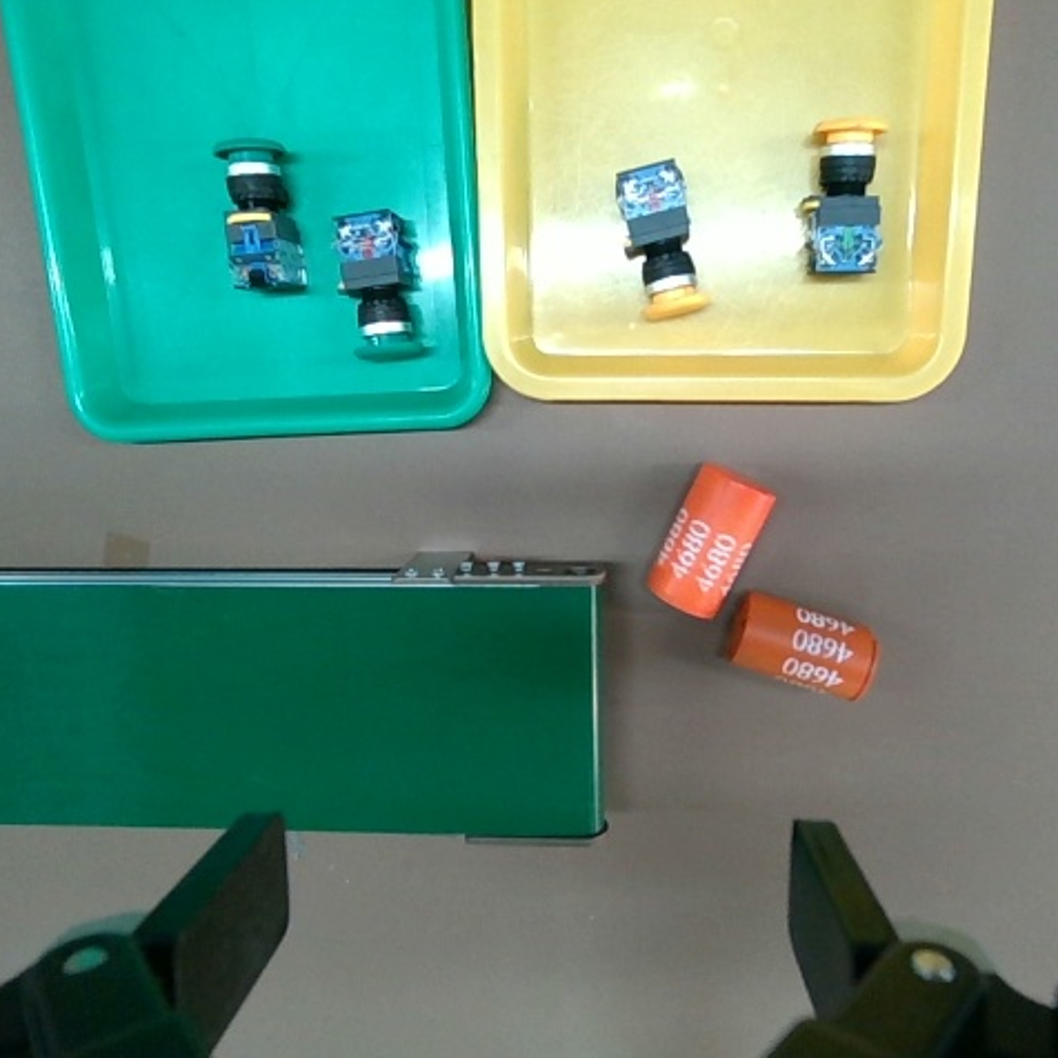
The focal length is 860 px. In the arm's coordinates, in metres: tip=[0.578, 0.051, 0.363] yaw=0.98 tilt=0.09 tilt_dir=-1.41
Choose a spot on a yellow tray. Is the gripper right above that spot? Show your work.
Yellow tray: at (594, 85)
Spot straight below the gripper: (617, 521)
Offset right in the picture ~ -0.011 m
Offset up in the picture ~ 0.248 m
Picture right, in the arm's axes = (cos(yaw), sin(yaw)) = (cos(0.98), sin(0.98)) = (0.557, 0.830)
Picture up, in the arm's axes = (-sin(yaw), cos(yaw)) = (-0.830, 0.557)
Move = offset right * picture right + offset up * picture up = -0.011 * (0.557, 0.830) + 0.248 * (-0.830, 0.557) = (-0.212, 0.129) m
Target = tip + move = (0.578, 0.051) + (-0.212, 0.129) = (0.366, 0.180) m
Length of the move = sqrt((-0.212)**2 + 0.129**2) = 0.248 m
Lined up (within 0.02 m)? 0.248 >= 0.02, so no
